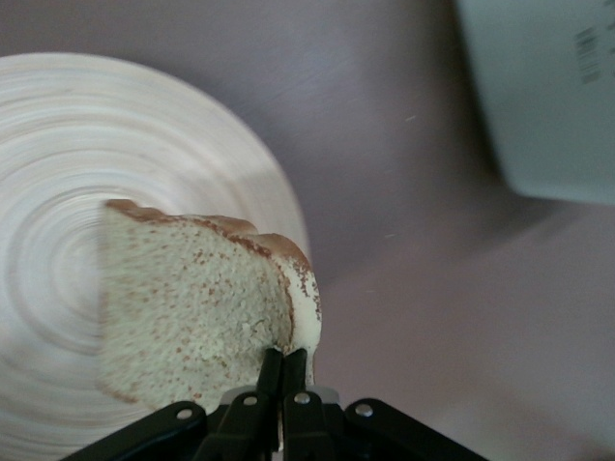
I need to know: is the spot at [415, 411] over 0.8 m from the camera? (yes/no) No.
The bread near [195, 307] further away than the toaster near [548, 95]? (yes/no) No.
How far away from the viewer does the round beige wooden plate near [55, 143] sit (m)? The round beige wooden plate near [55, 143] sits about 0.251 m away.
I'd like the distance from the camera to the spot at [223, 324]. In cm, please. That's 16.4 cm.
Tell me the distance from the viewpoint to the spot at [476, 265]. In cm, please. 38.5 cm.
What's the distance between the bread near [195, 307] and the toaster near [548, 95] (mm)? Roughly 280 mm.
